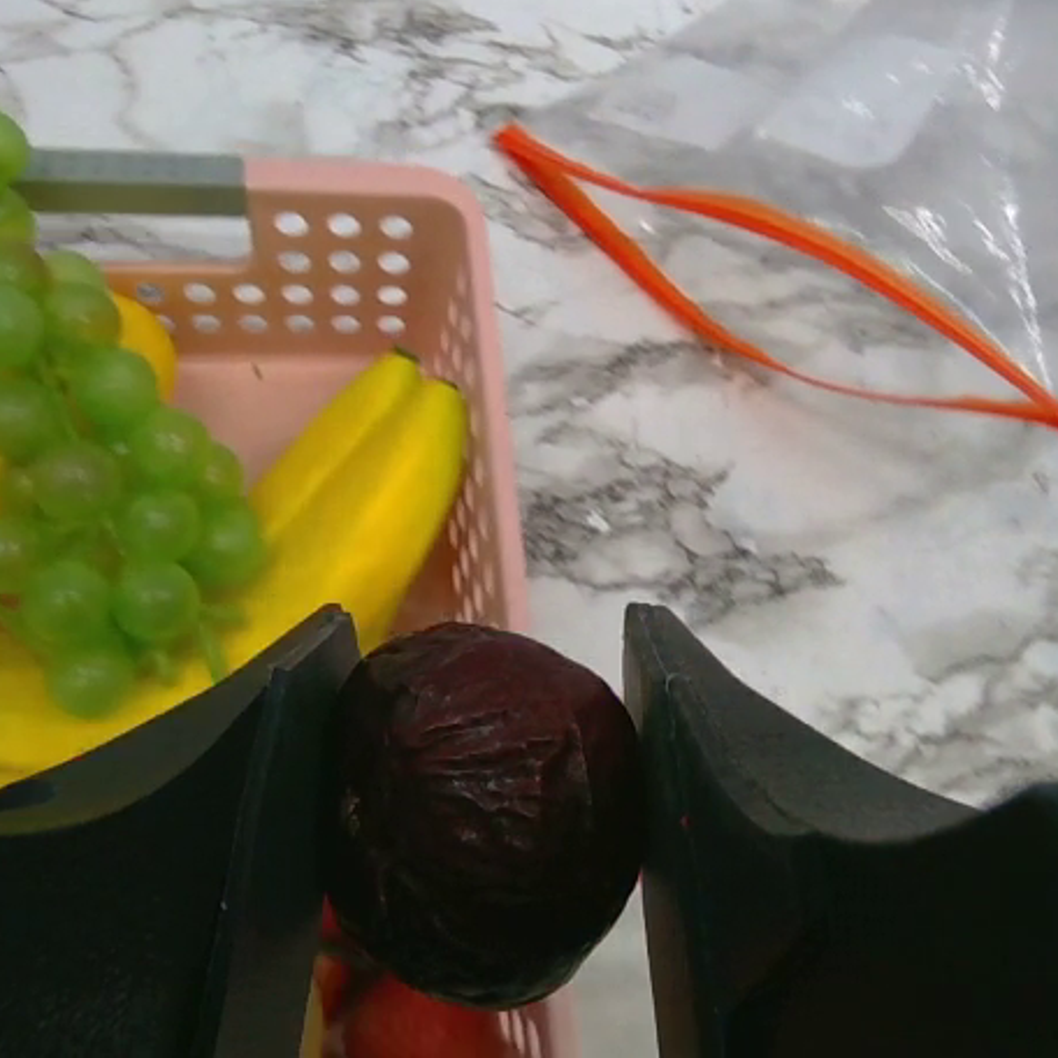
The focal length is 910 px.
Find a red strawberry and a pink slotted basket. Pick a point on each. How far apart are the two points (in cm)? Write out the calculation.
Red strawberry: at (395, 1022), depth: about 20.1 cm
Pink slotted basket: at (370, 258), depth: about 27.2 cm
Difference across the image: about 19.1 cm
Depth difference = 27.2 - 20.1 = 7.1 cm
Distance = sqrt(difference across the image^2 + depth difference^2) = sqrt(19.1^2 + 7.1^2) = 20.4 cm
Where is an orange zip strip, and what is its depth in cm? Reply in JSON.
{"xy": [551, 170], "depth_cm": 36.3}
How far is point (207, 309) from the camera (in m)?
0.285
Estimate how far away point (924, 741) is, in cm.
31.0
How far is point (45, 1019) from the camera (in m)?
0.057
